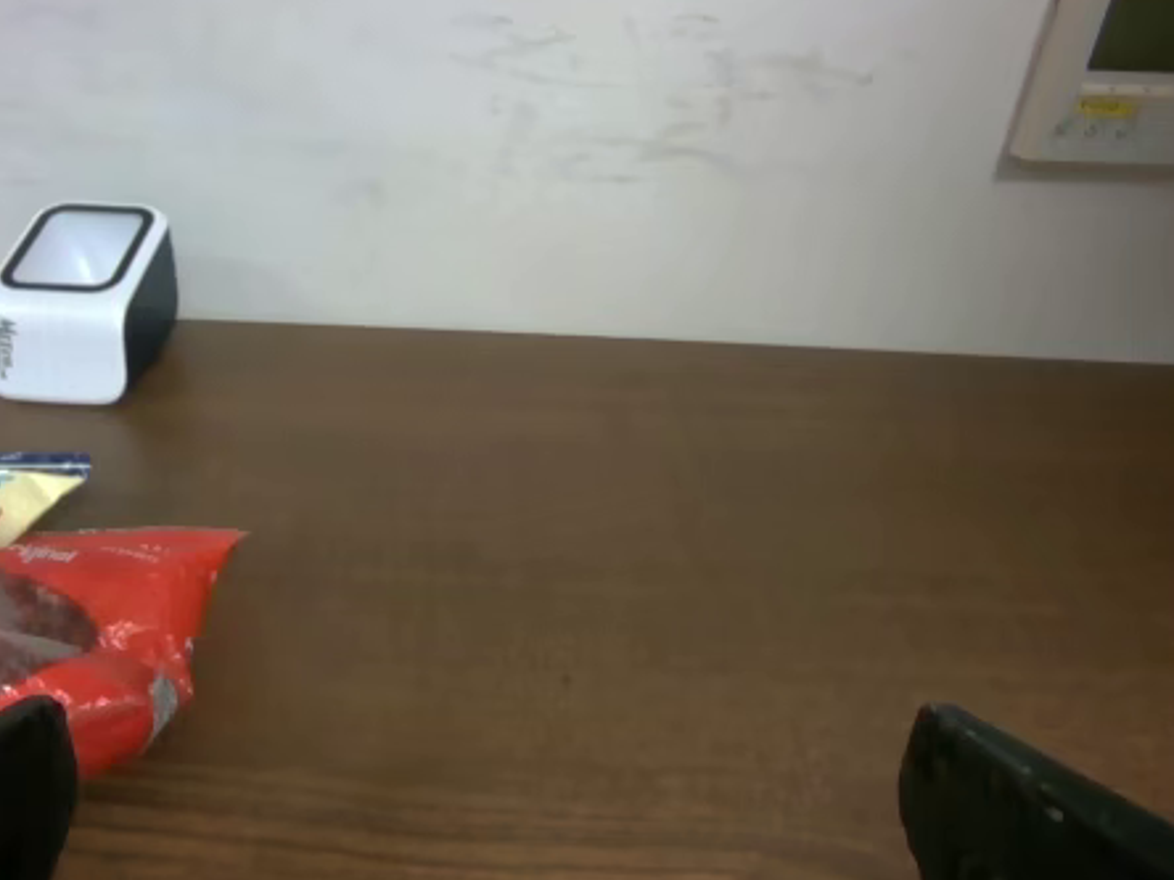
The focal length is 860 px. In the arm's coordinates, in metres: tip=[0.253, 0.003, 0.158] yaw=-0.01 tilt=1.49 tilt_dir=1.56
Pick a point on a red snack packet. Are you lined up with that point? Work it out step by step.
Red snack packet: at (64, 619)
Going straight down, the gripper lands: below the image
Gap right in the image ≈ -0.144 m
Gap up in the image ≈ 0.161 m
Image right, in the arm's axes = (cos(yaw), sin(yaw)) = (cos(-0.01), sin(-0.01)) = (1.000, -0.010)
Image up, in the arm's axes = (-sin(yaw), cos(yaw)) = (0.010, 1.000)
Move = gap right * image right + gap up * image up = -0.144 * (1.000, -0.010) + 0.161 * (0.010, 1.000) = (-0.142, 0.162) m
Target = tip + move = (0.253, 0.003) + (-0.142, 0.162) = (0.111, 0.165) m
Distance to move = sqrt((-0.142)^2 + 0.162^2) = 0.215 m
Lined up (within 0.02 m)? 0.215 >= 0.02, so no
